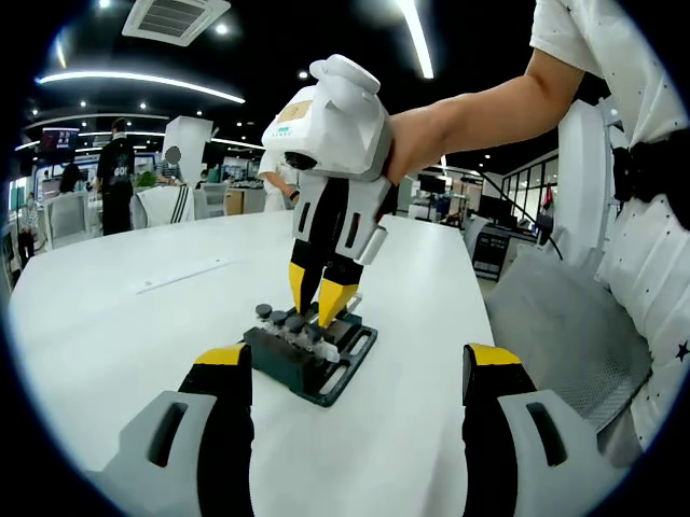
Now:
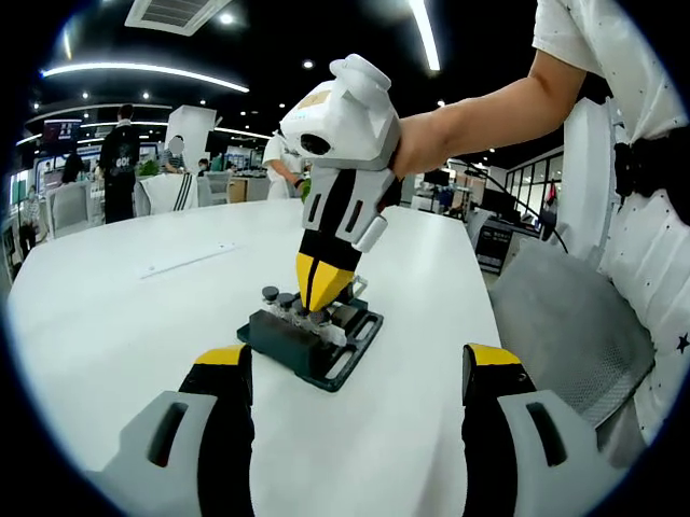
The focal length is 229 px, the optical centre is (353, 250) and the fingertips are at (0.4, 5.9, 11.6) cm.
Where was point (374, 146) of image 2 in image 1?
[364, 160]
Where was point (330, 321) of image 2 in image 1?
[322, 338]
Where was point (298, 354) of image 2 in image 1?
[291, 372]
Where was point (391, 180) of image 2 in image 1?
[387, 189]
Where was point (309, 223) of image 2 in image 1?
[300, 233]
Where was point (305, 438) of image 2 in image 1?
[300, 453]
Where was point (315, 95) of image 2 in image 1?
[296, 105]
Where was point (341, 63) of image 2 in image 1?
[321, 65]
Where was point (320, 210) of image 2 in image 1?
[310, 219]
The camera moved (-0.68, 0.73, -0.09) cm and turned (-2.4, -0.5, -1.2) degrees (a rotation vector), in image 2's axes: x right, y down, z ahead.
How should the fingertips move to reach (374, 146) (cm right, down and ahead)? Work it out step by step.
In image 1: (364, 160)
Lens distortion: small
Corrected for the turn = (364, 160) rotated by (2.4, 0.5, 1.2) degrees = (368, 149)
Parallax in x = 368 - 374 = -6 px, too small to triangulate
Estimated depth ≈ 14.5 cm
Right of the camera ≈ 1.5 cm
Down from the camera ≈ -7.1 cm
From the fingertips = (right, down, depth) - fingertips = (1.5, -7.1, 14.5) - (0.4, 5.9, 11.6) = (1.1, -13.0, 2.9) cm
Is that point where the fingertips would close? no
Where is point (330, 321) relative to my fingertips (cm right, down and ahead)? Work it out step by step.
In image 1: (322, 338)
Lens distortion: small
Corrected for the turn = (322, 338) rotated by (2.4, 0.5, 1.2) degrees = (323, 326)
Parallax in x = 323 - 330 = -7 px, too small to triangulate
Estimated depth ≈ 21.8 cm
Right of the camera ≈ -2.2 cm
Down from the camera ≈ 7.1 cm
From the fingertips = (right, down, depth) - fingertips = (-2.2, 7.1, 21.8) - (0.4, 5.9, 11.6) = (-2.6, 1.2, 10.2) cm
Is that point where the fingertips would close? no
